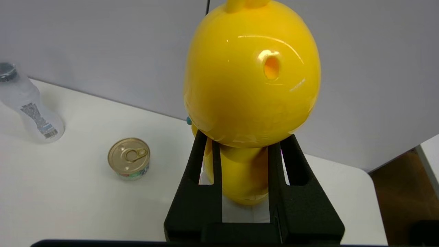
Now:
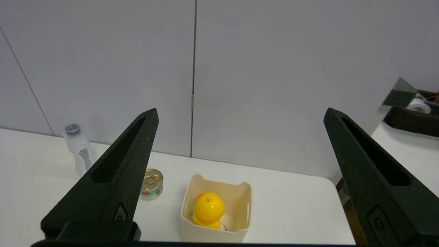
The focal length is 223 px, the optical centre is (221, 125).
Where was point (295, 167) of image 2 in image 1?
[328, 152]
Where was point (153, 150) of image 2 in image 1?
[142, 107]
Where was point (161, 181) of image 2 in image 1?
[147, 158]
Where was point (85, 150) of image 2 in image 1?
[31, 105]
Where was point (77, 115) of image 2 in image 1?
[26, 46]
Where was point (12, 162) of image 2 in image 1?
out of view
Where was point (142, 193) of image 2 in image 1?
[119, 174]
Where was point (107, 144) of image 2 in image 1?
[79, 91]
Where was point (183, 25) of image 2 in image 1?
out of view
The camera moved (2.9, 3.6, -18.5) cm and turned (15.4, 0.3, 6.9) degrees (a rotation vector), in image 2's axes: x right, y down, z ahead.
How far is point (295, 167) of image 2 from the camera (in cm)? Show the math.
Same point in image 1: (328, 152)
Lens distortion: small
Without the rotation = (328, 152) rotated by (-15.4, -0.3, -6.9) degrees = (340, 202)
Shift in x = 340 − 295 = 45 px
Pixels from centre = 340 − 221 = 119 px
Depth = (focal length × move right − pixels from centre × move ahead) ÷ shift = (223 × 2.9 − 119 × (-18.5)) ÷ 45 = (646.7 − (-2201.5)) ÷ 45 = 2848.2 ÷ 45 = 63.3 cm
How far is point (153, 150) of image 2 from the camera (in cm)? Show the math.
Same point in image 1: (142, 107)
Lens distortion: small
Without the rotation = (142, 107) rotated by (-15.4, -0.3, -6.9) degrees = (141, 177)
Shift in y = 177 − 150 = 27 px
Pixels from centre = 177 − 125 = 52 px
Depth = (focal length × move down − pixels from centre × move ahead) ÷ shift = (223 × 3.6 − 52 × (-18.5)) ÷ 27 = (802.8 − (-962)) ÷ 27 = 1764.8 ÷ 27 = 65.4 cm
